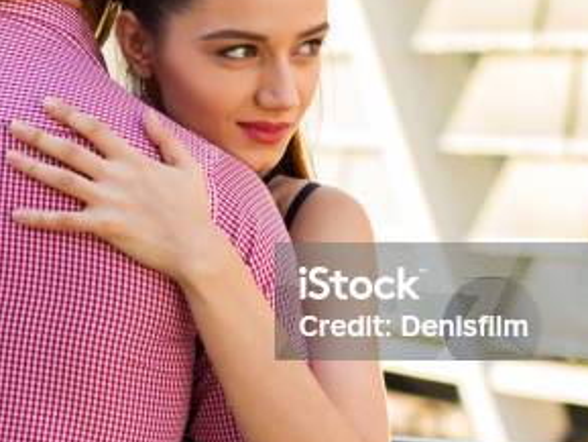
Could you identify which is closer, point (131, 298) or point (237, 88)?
point (131, 298)

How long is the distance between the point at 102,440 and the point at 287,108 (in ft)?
1.73

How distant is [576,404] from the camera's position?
19.4 meters

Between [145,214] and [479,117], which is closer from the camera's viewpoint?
[145,214]

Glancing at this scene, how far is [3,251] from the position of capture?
1.79m

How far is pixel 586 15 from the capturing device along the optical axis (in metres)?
16.5

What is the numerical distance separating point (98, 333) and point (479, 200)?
58.0 ft

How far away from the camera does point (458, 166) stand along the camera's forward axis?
747 inches

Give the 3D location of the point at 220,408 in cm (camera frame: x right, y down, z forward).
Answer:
(-7, 18, 194)

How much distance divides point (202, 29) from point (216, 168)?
0.32m

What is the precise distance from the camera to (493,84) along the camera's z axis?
1843cm

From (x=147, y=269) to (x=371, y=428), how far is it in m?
0.28

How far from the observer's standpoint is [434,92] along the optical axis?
61.1 ft

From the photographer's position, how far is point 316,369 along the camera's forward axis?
1.95 meters

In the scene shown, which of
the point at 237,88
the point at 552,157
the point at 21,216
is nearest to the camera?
the point at 21,216

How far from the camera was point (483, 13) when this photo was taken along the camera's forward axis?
58.2 ft

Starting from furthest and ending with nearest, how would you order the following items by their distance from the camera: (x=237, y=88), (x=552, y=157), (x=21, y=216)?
(x=552, y=157) > (x=237, y=88) > (x=21, y=216)

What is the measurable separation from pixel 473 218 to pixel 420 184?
41.8 inches

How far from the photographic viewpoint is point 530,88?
17827mm

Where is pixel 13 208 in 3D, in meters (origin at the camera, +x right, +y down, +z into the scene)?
(-0.26, -0.01, 1.79)

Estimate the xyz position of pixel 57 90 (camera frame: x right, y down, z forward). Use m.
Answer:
(-0.23, -0.12, 1.86)

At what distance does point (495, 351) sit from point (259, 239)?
862mm
